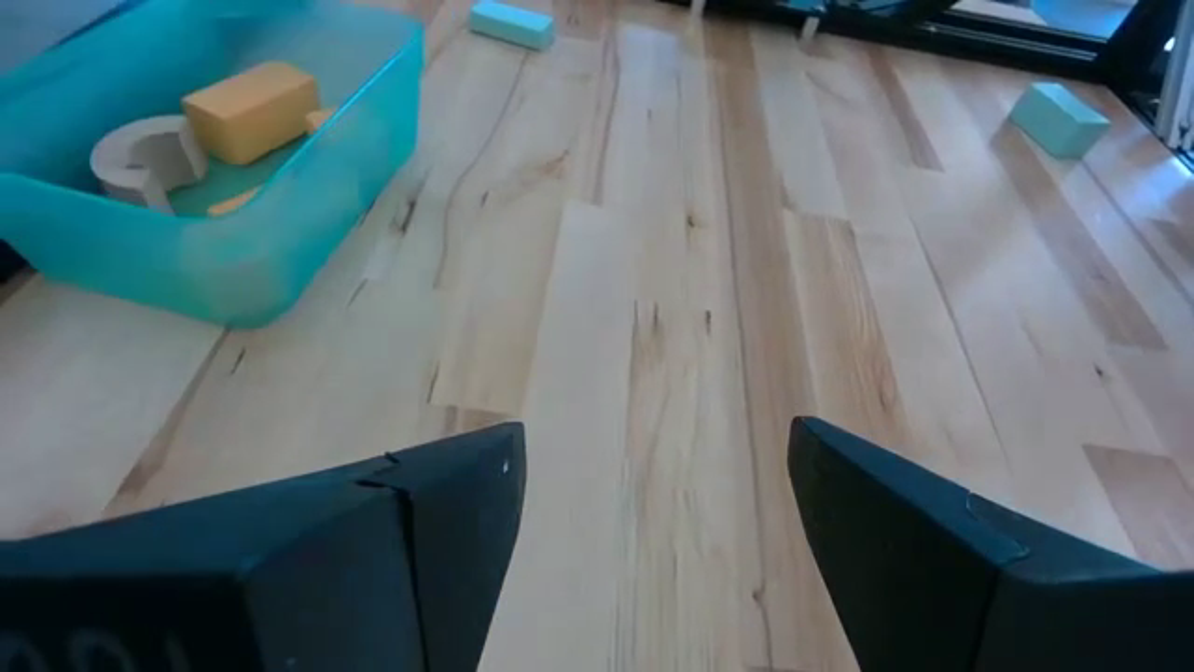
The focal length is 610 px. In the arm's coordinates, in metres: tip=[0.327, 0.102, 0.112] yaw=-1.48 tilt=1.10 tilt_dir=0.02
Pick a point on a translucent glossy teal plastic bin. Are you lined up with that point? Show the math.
Translucent glossy teal plastic bin: at (221, 269)
Where the gripper would land if lowered vertically: (586, 651)
Error right in the image ≈ -0.145 m
Error up in the image ≈ 0.113 m
Image right, in the arm's axes = (cos(yaw), sin(yaw)) = (cos(-1.48), sin(-1.48)) = (0.091, -0.996)
Image up, in the arm's axes = (-sin(yaw), cos(yaw)) = (0.996, 0.091)
Move = error right × image right + error up × image up = -0.145 × (0.091, -0.996) + 0.113 × (0.996, 0.091) = (0.099, 0.155) m
Target = tip + move = (0.327, 0.102) + (0.099, 0.155) = (0.426, 0.257) m
Distance to move = √(0.099² + 0.155²) = 0.184 m
Lined up (within 0.02 m)? 0.184 ≥ 0.02, so no
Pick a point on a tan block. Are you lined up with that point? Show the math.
Tan block: at (247, 112)
Where the gripper would land if lowered vertically: (586, 651)
Error right in the image ≈ -0.186 m
Error up in the image ≈ 0.240 m
Image right, in the arm's axes = (cos(yaw), sin(yaw)) = (cos(-1.48), sin(-1.48)) = (0.091, -0.996)
Image up, in the arm's axes = (-sin(yaw), cos(yaw)) = (0.996, 0.091)
Move = error right × image right + error up × image up = -0.186 × (0.091, -0.996) + 0.240 × (0.996, 0.091) = (0.222, 0.207) m
Target = tip + move = (0.327, 0.102) + (0.222, 0.207) = (0.549, 0.309) m
Distance to move = √(0.222² + 0.207²) = 0.304 m
Lined up (within 0.02 m)? 0.304 ≥ 0.02, so no
